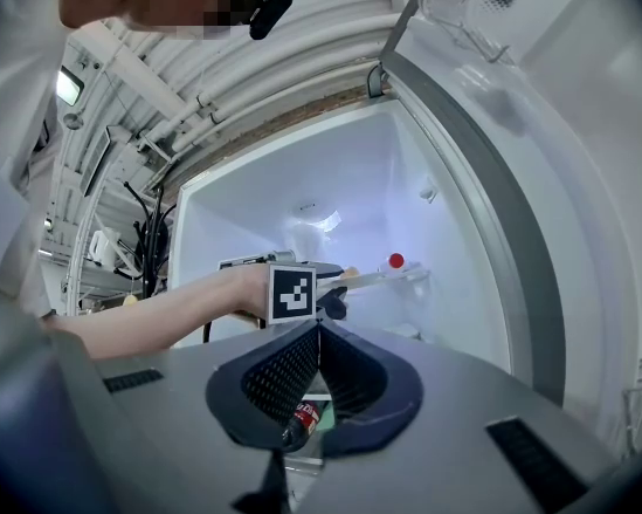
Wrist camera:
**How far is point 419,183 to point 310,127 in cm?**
18.6cm

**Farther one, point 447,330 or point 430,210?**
Point 447,330

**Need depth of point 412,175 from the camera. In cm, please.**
23.2cm

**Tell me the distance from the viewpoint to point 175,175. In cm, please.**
134.7cm

